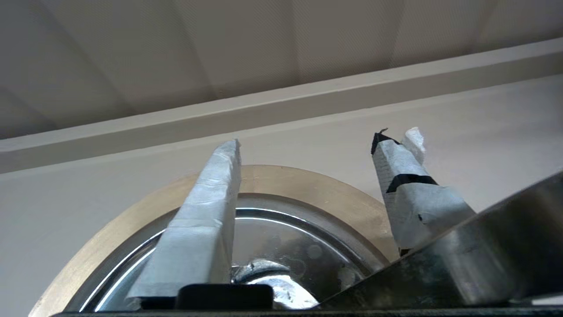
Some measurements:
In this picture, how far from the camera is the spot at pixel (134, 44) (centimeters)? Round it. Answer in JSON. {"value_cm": 19}
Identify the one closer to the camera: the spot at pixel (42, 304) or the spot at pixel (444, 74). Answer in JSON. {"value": "spot at pixel (42, 304)"}
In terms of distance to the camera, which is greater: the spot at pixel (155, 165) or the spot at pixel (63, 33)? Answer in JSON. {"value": "spot at pixel (155, 165)"}
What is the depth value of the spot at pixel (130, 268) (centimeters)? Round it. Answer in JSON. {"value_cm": 20}
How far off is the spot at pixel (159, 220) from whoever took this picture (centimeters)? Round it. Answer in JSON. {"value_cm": 20}
